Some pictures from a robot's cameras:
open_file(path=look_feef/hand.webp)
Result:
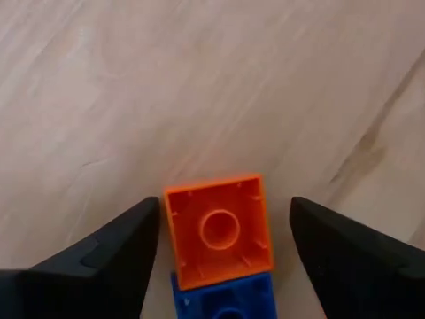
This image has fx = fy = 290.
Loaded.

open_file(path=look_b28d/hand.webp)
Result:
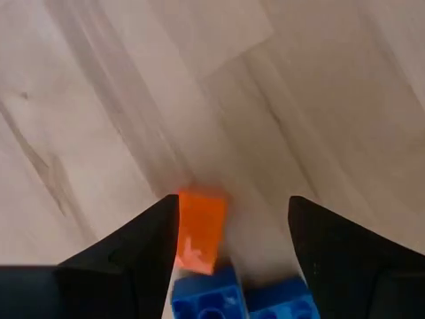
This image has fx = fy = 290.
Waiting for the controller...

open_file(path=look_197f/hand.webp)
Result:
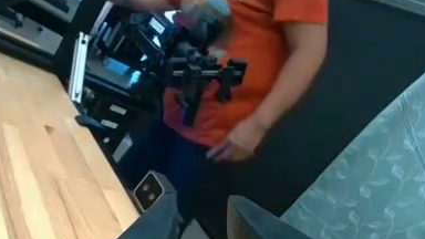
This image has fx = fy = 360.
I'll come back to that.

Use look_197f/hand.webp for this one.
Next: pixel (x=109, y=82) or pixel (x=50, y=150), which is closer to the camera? Pixel (x=50, y=150)
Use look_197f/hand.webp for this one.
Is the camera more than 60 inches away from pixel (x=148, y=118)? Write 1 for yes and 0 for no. 0
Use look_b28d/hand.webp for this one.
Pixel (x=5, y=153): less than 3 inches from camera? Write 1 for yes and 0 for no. 0
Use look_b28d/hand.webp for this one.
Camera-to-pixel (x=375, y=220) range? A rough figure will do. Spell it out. Six inches
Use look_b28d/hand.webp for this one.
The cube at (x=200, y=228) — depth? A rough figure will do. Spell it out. Five inches
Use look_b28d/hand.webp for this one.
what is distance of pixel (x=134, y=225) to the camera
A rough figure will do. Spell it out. Three inches
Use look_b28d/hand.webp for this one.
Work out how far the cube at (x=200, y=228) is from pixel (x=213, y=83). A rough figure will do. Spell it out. Three inches
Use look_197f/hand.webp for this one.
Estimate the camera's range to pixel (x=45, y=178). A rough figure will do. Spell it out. Sixteen inches
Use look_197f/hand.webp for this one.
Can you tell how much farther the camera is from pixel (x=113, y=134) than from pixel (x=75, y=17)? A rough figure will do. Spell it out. Six inches
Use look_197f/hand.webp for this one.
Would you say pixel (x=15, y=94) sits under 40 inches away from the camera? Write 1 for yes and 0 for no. 1
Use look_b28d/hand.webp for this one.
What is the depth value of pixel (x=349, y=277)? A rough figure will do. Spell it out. Three inches
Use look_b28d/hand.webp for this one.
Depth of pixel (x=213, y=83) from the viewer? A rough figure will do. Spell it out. Six inches
